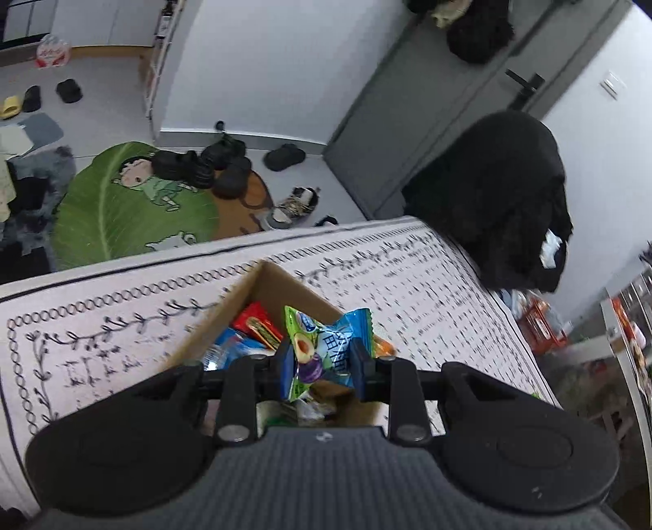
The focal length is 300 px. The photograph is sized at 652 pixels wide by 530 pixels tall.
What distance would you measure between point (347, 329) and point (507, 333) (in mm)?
558

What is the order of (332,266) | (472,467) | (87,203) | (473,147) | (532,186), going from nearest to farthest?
(472,467)
(332,266)
(532,186)
(473,147)
(87,203)

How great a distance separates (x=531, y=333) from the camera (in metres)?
0.596

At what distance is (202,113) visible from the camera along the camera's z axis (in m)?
1.044

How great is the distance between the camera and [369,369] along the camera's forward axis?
108 mm

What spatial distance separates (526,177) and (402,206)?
0.825 metres

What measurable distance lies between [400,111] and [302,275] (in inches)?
46.06

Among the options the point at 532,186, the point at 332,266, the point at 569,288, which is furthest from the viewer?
the point at 569,288

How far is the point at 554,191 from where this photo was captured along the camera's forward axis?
0.498 metres

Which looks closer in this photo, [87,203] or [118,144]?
[87,203]

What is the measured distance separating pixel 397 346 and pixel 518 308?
0.456 m

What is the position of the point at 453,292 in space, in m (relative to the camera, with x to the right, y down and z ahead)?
(0.246, 0.038, 0.536)

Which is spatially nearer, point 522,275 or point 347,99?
point 522,275

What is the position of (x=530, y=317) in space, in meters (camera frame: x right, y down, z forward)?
(0.509, 0.111, 0.612)

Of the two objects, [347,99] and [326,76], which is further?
[347,99]

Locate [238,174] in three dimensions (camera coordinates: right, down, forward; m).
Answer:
(-0.327, -0.375, 1.094)

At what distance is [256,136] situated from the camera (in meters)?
1.282

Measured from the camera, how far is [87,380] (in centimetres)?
19.9

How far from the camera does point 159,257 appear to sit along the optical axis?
0.305 m

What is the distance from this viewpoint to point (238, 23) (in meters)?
0.776

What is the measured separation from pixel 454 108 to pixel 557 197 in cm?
66.4

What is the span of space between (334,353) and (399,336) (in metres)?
0.289

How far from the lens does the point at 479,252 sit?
1.998 feet
